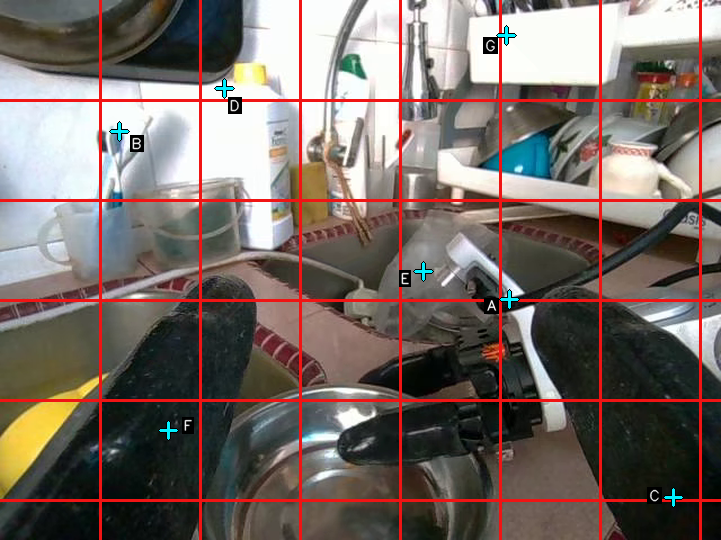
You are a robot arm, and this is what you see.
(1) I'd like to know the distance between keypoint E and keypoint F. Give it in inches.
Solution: 26.4
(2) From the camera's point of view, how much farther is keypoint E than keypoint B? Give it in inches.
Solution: 10.3
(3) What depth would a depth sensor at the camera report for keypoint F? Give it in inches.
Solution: 2.4
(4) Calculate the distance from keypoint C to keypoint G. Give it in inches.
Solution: 29.8
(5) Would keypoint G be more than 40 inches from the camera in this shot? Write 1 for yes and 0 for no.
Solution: 0
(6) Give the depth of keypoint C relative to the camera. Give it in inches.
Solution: 2.4
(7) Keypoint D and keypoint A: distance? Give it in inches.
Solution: 19.7
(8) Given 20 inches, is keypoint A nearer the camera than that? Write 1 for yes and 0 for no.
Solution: 1
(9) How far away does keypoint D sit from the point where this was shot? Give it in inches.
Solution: 23.2
